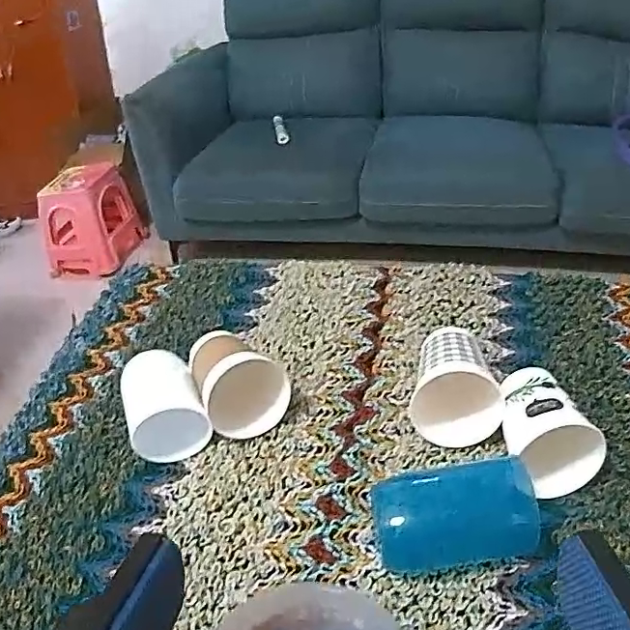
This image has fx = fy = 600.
Determine the length of the blue cup @ x=473, y=511.

9.9cm

Would you say the blue cup @ x=473, y=511 or the printed plastic cup @ x=243, y=389 is farther from the camera?

the printed plastic cup

Width of the printed plastic cup @ x=243, y=389 please.

6.4cm

how long the printed plastic cup @ x=243, y=389 is?

9.1cm

Tell me how wide the blue cup @ x=473, y=511 is.

6.2cm

